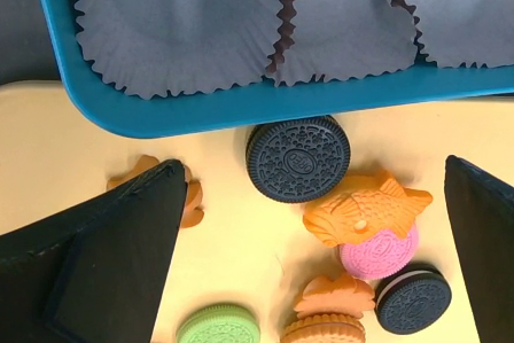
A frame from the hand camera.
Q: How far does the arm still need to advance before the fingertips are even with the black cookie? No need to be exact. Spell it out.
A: Three centimetres.
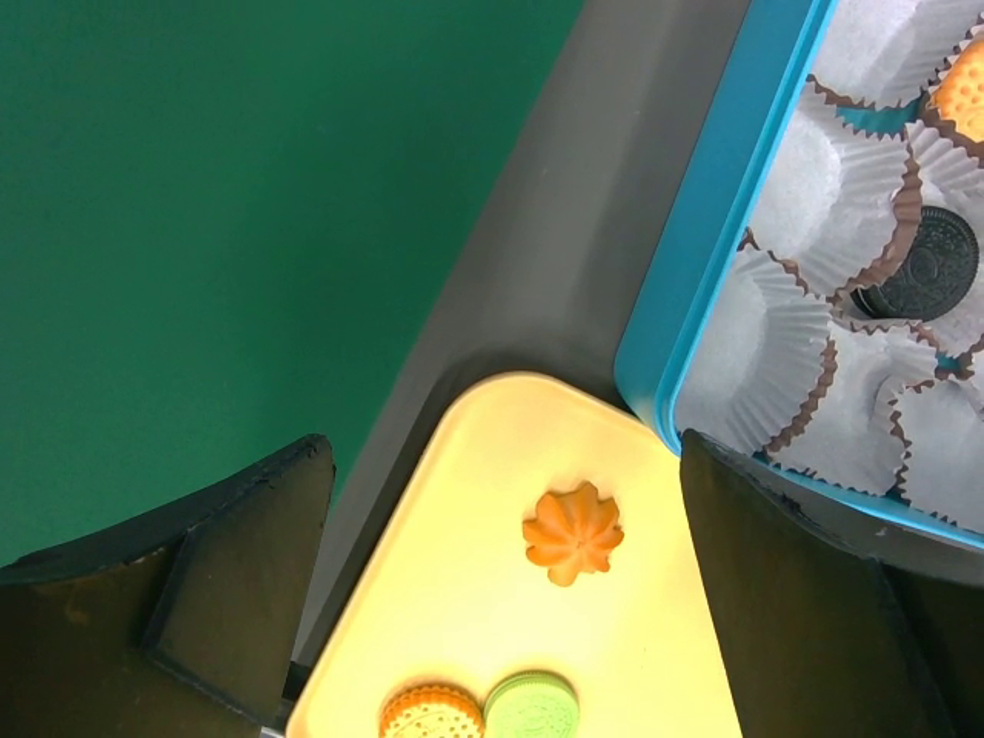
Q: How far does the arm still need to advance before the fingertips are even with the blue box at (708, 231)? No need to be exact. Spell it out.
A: Eight centimetres.
